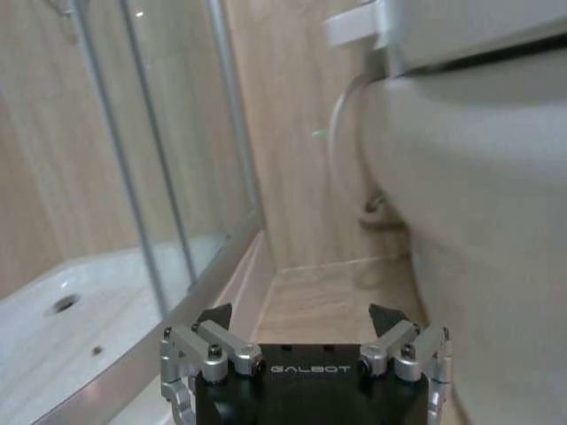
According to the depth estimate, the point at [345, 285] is 873 mm from the camera.
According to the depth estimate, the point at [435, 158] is 293 mm from the camera.
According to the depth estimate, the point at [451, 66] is 268 mm from the camera.
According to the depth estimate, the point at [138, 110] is 515 mm from the camera.
